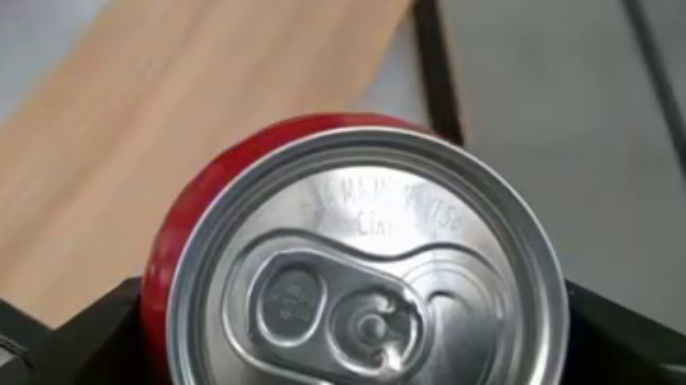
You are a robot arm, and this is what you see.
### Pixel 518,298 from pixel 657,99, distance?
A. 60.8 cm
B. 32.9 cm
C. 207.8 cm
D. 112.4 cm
C

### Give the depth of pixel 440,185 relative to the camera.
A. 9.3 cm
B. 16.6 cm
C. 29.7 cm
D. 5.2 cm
A

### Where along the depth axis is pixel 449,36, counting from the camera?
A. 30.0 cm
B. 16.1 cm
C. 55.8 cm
C

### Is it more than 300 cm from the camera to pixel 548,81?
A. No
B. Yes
A

